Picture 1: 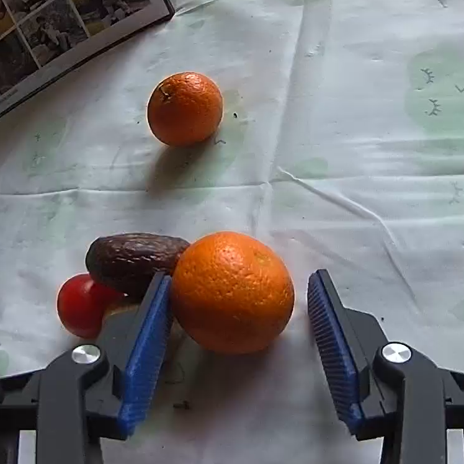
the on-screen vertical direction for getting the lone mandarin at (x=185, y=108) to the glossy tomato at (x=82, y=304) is down
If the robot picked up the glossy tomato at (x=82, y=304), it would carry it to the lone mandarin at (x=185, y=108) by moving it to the right in the frame.
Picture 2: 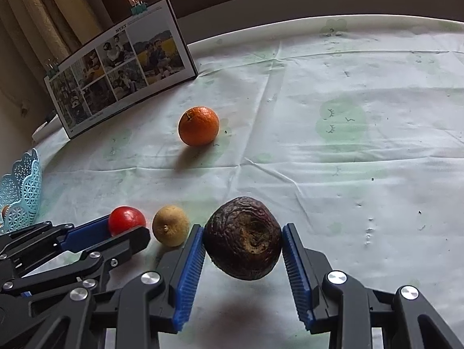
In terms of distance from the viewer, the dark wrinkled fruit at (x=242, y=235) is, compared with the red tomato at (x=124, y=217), closer.
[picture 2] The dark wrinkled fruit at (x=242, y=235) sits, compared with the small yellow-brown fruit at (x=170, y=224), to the right in the photo.
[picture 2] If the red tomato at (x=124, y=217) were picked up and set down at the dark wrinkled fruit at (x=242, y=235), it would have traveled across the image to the right.
